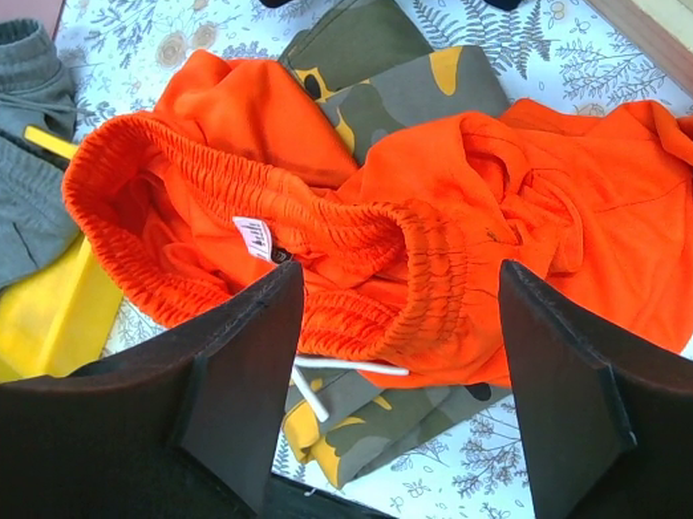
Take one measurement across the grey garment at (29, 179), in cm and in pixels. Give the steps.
Real span: about 24.6 cm
Endpoints: (29, 20), (29, 275)
Apparent span = 275 - 20 = 255 px
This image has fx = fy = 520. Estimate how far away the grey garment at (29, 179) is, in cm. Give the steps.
Distance from the camera = focal length * real span / apparent span = 520 * 24.6 / 255 = 50.2 cm
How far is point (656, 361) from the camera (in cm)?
7.7
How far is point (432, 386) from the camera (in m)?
0.330
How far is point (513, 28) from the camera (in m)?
0.370
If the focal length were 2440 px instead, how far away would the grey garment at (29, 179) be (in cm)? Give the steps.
Distance from the camera = focal length * real span / apparent span = 2440 * 24.6 / 255 = 235.4 cm
